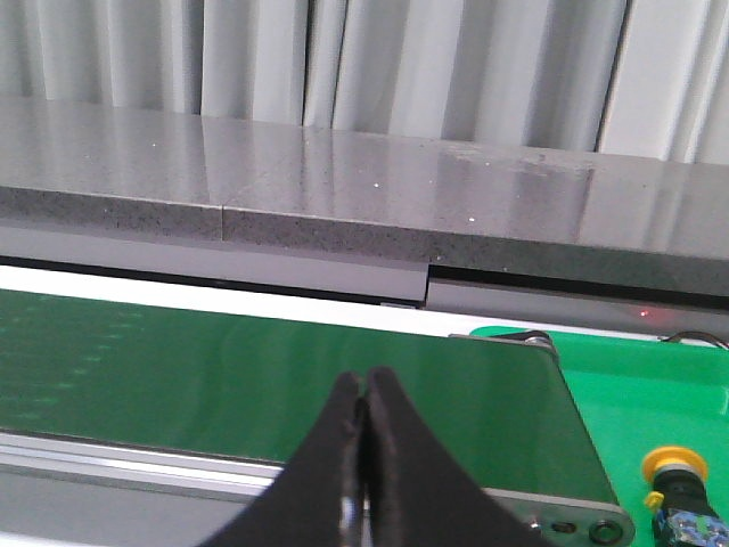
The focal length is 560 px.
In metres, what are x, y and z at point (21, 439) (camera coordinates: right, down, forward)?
(-0.172, 0.091, 0.287)

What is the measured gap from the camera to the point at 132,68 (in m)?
1.181

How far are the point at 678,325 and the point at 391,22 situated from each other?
2.611 ft

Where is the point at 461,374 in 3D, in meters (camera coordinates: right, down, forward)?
(0.066, 0.075, 0.369)

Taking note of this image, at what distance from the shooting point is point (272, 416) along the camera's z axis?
1.027 ft

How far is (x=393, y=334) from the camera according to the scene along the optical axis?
1.345 ft

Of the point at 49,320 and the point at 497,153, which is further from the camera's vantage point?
the point at 497,153

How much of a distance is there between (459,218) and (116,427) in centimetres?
42.4

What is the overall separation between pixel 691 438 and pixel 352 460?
45.0 centimetres

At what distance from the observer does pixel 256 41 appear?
113.4 cm

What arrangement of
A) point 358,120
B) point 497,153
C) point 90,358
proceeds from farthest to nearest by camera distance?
point 358,120 → point 497,153 → point 90,358

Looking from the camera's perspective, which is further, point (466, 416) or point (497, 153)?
point (497, 153)

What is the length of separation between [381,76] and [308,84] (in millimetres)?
151

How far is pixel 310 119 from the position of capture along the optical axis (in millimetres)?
1168

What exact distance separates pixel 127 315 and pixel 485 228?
0.359 metres

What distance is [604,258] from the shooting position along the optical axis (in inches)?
22.08

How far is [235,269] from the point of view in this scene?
62.2cm

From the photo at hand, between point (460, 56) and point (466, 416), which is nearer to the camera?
point (466, 416)

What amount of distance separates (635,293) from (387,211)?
0.274 m

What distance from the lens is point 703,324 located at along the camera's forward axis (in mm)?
590

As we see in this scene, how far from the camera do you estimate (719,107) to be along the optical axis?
1.063 m

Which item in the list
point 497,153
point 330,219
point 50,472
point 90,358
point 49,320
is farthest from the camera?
point 497,153

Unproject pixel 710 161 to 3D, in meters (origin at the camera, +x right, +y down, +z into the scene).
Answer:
(0.683, -0.194, 1.107)
